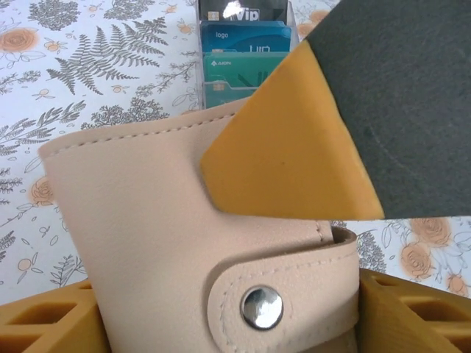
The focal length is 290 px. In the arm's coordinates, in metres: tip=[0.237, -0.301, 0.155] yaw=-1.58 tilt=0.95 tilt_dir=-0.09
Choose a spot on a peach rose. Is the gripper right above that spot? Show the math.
Peach rose: pixel (432, 231)
Spot straight below the gripper: (238, 284)
Gap right in the picture ≈ 0.201 m
Gap up in the picture ≈ 0.071 m
Picture right, in the arm's axes = (cos(yaw), sin(yaw)) = (cos(-1.58), sin(-1.58)) = (-0.009, -1.000)
Picture up, in the arm's axes = (-sin(yaw), cos(yaw)) = (1.000, -0.009)
Move = gap right × picture right + gap up × picture up = 0.201 × (-0.009, -1.000) + 0.071 × (1.000, -0.009) = (0.069, -0.202) m
Target = tip + move = (0.237, -0.301) + (0.069, -0.202) = (0.306, -0.503) m
Length of the move = √(0.069² + (-0.202)²) = 0.213 m
Lined up (within 0.02 m)? 0.213 ≥ 0.02, so no
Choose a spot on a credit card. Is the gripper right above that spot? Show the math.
Credit card: pixel (252, 37)
Spot straight below the gripper: (238, 284)
Gap right in the picture ≈ 0.027 m
Gap up in the picture ≈ 0.246 m
Picture right, in the arm's axes = (cos(yaw), sin(yaw)) = (cos(-1.58), sin(-1.58)) = (-0.009, -1.000)
Picture up, in the arm's axes = (-sin(yaw), cos(yaw)) = (1.000, -0.009)
Move = gap right × picture right + gap up × picture up = 0.027 × (-0.009, -1.000) + 0.246 × (1.000, -0.009) = (0.246, -0.029) m
Target = tip + move = (0.237, -0.301) + (0.246, -0.029) = (0.483, -0.330) m
Length of the move = √(0.246² + (-0.029)²) = 0.248 m
Lined up (within 0.02 m)? 0.248 ≥ 0.02, so no
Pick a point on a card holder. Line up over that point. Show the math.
Card holder: pixel (229, 73)
Spot straight below the gripper: (238, 284)
Gap right in the picture ≈ 0.006 m (measured in the arm's xy plane; from this camera angle, the point appears left of the landing spot)
Gap up in the picture ≈ 0.209 m
Picture right, in the arm's axes = (cos(yaw), sin(yaw)) = (cos(-1.58), sin(-1.58)) = (-0.009, -1.000)
Picture up, in the arm's axes = (-sin(yaw), cos(yaw)) = (1.000, -0.009)
Move = gap right × picture right + gap up × picture up = 0.006 × (-0.009, -1.000) + 0.209 × (1.000, -0.009) = (0.209, -0.008) m
Target = tip + move = (0.237, -0.301) + (0.209, -0.008) = (0.446, -0.309) m
Length of the move = √(0.209² + (-0.008)²) = 0.209 m
Lined up before moving (within 0.02 m)? 0.209 ≥ 0.02, so no
